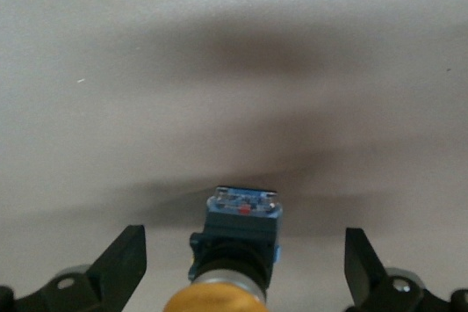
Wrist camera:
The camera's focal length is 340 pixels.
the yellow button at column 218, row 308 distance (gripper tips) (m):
0.057
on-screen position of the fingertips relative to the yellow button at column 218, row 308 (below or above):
above
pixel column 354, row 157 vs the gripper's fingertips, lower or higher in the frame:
higher
